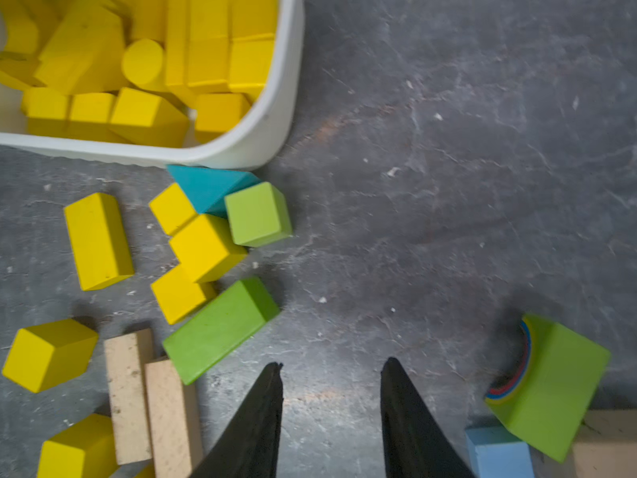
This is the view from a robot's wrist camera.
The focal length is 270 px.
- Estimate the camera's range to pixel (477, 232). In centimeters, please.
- 17.2cm.
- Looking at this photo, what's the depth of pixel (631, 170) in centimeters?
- 16.0cm.
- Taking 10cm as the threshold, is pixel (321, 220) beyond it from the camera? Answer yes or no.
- Yes.
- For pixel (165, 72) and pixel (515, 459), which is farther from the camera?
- Pixel (165, 72).
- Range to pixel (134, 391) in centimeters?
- 18.5cm.
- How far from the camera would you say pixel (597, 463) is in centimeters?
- 12.9cm.
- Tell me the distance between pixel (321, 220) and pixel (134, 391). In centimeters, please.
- 16.4cm.
